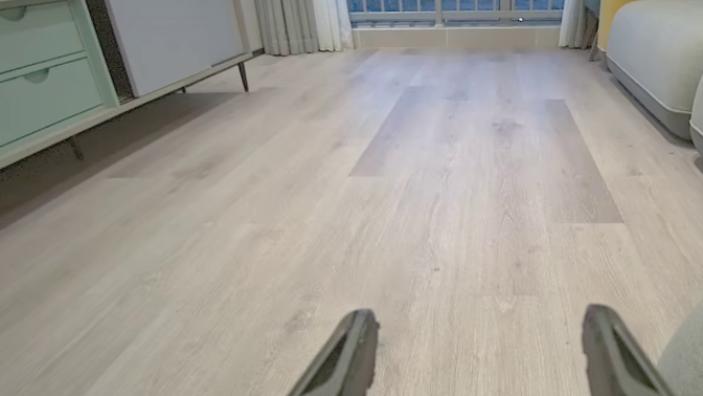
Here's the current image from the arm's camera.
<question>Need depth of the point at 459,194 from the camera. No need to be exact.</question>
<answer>139 cm</answer>
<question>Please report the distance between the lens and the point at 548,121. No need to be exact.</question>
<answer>191 cm</answer>
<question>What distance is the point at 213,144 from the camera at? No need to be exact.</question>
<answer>203 cm</answer>
